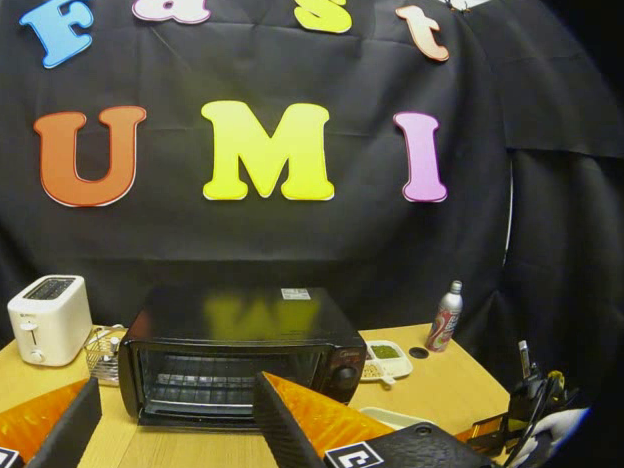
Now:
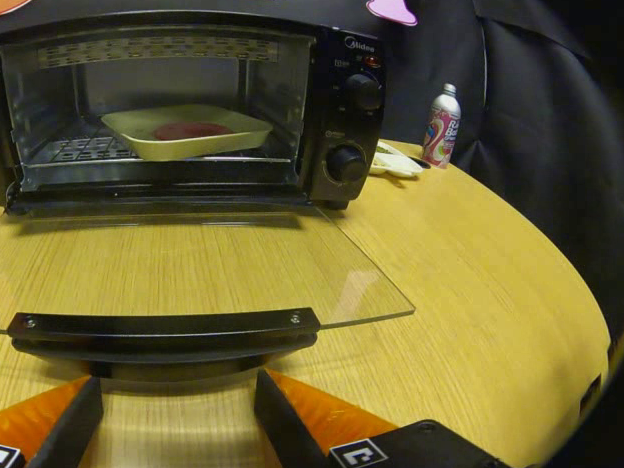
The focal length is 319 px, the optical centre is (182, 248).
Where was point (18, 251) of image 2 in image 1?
[142, 442]
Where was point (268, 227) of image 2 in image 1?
hidden
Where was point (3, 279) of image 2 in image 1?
[139, 459]
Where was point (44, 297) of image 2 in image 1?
out of view
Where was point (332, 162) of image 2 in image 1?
hidden
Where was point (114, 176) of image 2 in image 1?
[201, 409]
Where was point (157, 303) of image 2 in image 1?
out of view
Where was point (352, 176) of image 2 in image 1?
hidden
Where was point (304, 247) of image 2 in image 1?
hidden
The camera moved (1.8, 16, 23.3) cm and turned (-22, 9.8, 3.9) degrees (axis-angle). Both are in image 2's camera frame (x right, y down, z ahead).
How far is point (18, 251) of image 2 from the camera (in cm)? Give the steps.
Same point in image 1: (142, 442)
Lens distortion: too large to triangulate
Depth ≈ 23.1 cm
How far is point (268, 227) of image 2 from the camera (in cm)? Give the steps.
Same point in image 1: hidden, so can't triangulate
Depth ≈ 25.6 cm
